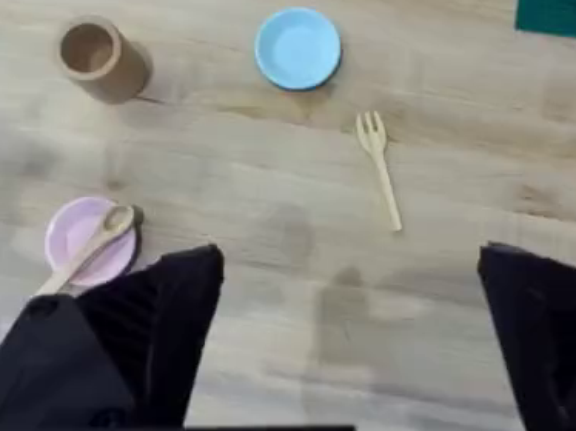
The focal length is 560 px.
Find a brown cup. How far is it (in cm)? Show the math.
Pixel: (102, 63)
Edges: (78, 83), (124, 37)
Apparent size = √((124 - 78)² + (83 - 37)²) = 65 px
True size ≈ 5.4 cm
Depth = focal length · true size / apparent size = 560 · 5.4 / 65 = 46.5 cm
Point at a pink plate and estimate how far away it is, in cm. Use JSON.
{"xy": [71, 227], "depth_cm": 50.4}
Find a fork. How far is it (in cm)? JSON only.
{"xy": [373, 136], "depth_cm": 51.5}
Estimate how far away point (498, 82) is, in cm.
52.9
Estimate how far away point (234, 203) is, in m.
0.512
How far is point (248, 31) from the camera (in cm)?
53.4
